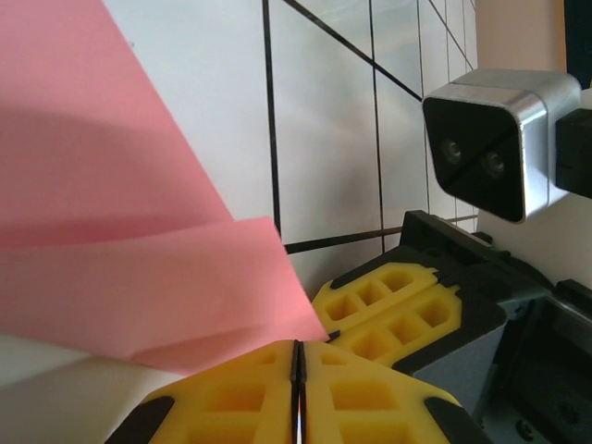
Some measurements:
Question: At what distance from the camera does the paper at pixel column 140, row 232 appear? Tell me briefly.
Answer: Roughly 8.9 cm from the viewpoint.

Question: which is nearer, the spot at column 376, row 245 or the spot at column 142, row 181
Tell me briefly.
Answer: The spot at column 142, row 181.

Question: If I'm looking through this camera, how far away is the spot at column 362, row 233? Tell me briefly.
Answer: 19.6 cm, roughly.

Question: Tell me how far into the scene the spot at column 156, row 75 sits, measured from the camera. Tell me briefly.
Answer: 9.6 cm from the camera.

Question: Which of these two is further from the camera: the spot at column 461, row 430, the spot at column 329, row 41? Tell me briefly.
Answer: The spot at column 329, row 41 is further.

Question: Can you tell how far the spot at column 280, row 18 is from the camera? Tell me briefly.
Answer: I'd estimate 14.2 cm.

